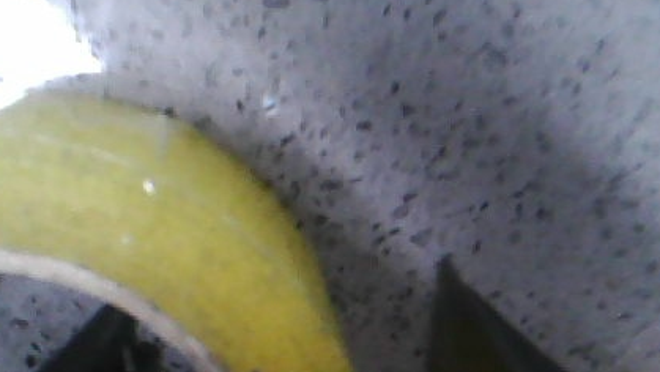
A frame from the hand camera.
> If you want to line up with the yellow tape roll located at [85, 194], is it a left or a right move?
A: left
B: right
A
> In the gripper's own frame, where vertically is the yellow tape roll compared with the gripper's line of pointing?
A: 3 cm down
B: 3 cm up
B
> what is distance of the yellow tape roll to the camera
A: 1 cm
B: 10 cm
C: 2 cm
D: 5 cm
B
